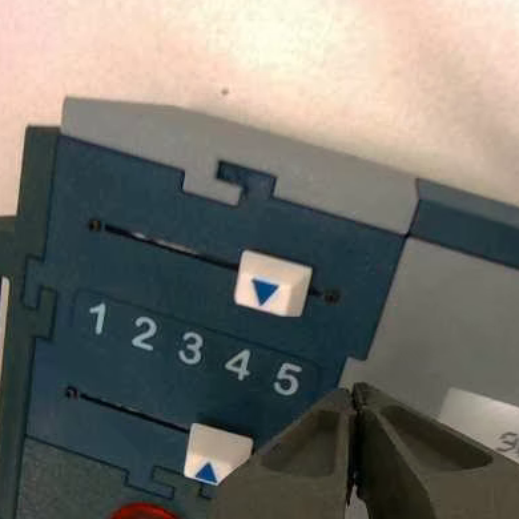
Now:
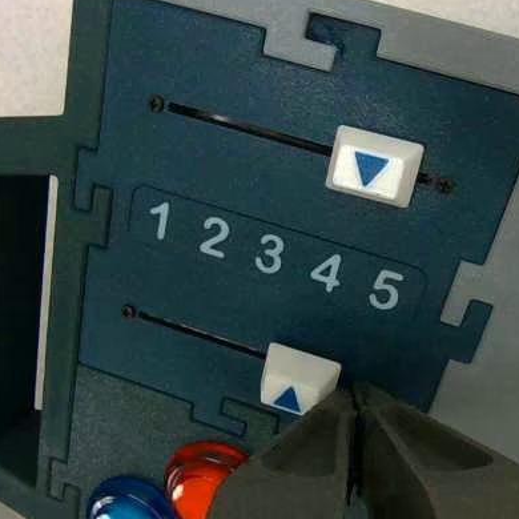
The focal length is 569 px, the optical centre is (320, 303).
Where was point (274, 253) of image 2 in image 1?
[195, 348]
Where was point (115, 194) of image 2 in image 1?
[59, 296]
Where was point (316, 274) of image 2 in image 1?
[229, 366]
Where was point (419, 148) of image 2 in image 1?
[309, 269]
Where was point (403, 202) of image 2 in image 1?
[297, 312]
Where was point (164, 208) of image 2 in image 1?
[101, 308]
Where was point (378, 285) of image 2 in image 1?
[281, 375]
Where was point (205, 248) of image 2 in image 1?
[137, 342]
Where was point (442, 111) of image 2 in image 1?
[327, 240]
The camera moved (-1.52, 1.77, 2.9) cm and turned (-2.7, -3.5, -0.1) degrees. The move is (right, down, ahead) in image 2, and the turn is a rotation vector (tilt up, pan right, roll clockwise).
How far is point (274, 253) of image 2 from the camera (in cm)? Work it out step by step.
Same point in image 1: (195, 348)
Lens distortion: small
Corrected for the turn = (195, 348) rotated by (2.7, 3.5, 0.1) degrees = (231, 321)
Disparity in y = 321 - 253 = 68 px
Pixels from centre = 321 - 303 = 18 px
Depth = (focal length × move down - pixels from centre × move ahead) / disparity = (569 × 1.77 - 18 × 2.9) / 68 = (1007.13 - 52.2) / 68 = 954.93 / 68 = 14.0 cm
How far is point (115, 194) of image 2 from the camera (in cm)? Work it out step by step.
Same point in image 1: (59, 296)
Lens distortion: small
Corrected for the turn = (59, 296) rotated by (2.7, 3.5, 0.1) degrees = (100, 269)
Disparity in y = 269 - 194 = 75 px
Pixels from centre = 269 - 303 = -34 px
Depth = (focal length × move down - pixels from centre × move ahead) / disparity = (569 × 1.77 - (-34) × 2.9) / 75 = (1007.13 - (-98.6)) / 75 = 1105.73 / 75 = 14.7 cm
